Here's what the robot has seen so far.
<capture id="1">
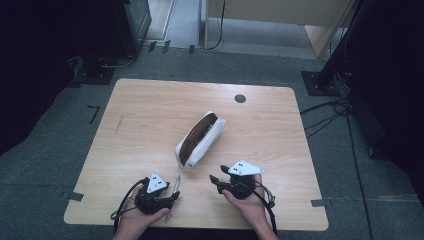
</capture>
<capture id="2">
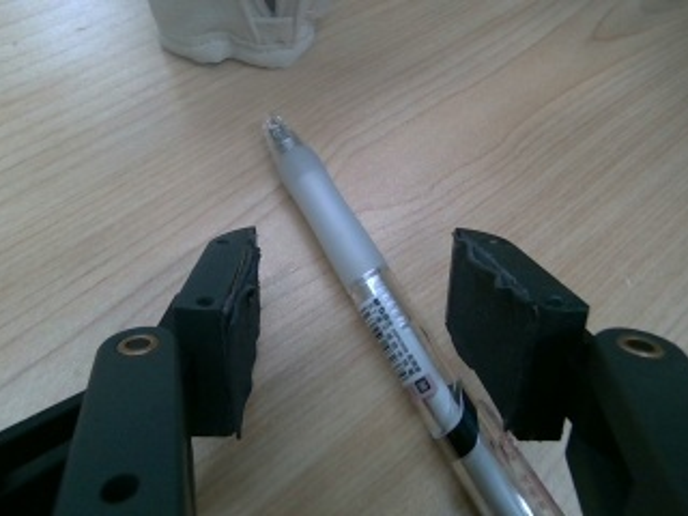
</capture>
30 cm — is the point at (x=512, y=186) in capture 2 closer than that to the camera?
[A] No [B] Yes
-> B
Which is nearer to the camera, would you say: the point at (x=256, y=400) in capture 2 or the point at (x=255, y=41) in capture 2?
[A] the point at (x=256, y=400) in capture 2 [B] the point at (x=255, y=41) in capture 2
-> A
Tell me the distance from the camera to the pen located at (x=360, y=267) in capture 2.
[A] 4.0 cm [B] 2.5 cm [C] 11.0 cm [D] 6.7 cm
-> C
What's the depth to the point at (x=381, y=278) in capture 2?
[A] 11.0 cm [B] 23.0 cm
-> A
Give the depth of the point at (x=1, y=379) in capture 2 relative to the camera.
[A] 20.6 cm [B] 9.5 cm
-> B
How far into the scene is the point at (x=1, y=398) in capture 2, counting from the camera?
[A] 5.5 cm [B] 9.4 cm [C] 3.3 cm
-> B
